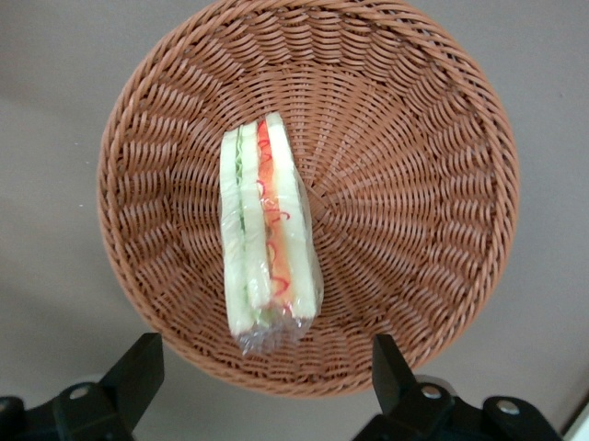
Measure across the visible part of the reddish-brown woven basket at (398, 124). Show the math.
Physical size ≈ 28.8 cm
Opposite edges: (98, 198), (516, 198)
Size in the image = 516 - 98 = 418 px
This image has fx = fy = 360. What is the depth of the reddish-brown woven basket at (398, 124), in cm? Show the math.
Depth = focal length × physical size / size in the image = 360 × 28.8 / 418 = 24.8 cm
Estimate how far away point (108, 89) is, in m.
0.288
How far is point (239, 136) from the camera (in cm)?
24.3
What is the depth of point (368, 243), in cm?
28.9
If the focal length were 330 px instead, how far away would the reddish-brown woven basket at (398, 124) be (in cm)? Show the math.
Depth = focal length × physical size / size in the image = 330 × 28.8 / 418 = 22.7 cm
